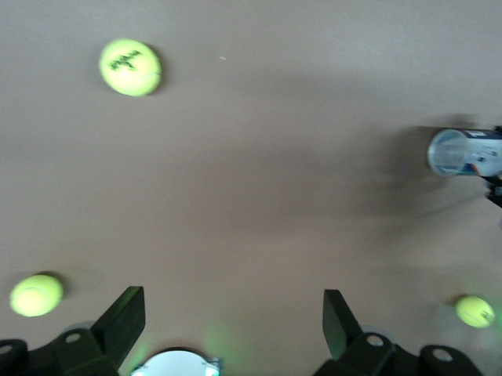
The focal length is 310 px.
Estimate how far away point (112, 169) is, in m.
0.481
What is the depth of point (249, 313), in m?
0.654
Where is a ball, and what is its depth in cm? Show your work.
Position in the image: (129, 66)
Edge pixels: (124, 93), (137, 40)
Apparent span = √((137 - 124)² + (93 - 40)²) = 55 px
Actual span ≈ 6.7 cm
Distance = focal length · actual span / apparent span = 310 · 6.7 / 55 = 37.8 cm
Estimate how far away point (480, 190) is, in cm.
60.5
